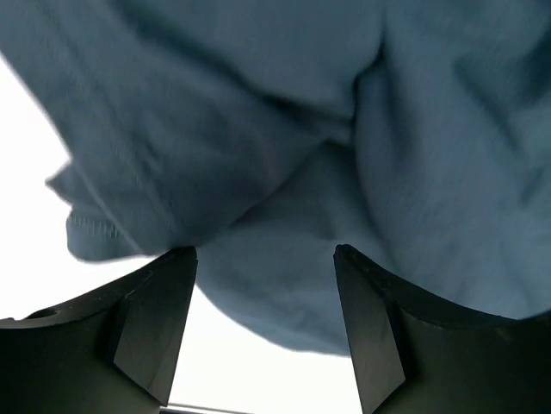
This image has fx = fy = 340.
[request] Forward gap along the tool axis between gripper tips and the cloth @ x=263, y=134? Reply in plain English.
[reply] Depth-wise, along the approach, the cloth @ x=263, y=134 lies in front of the fingers by 0.9 centimeters.
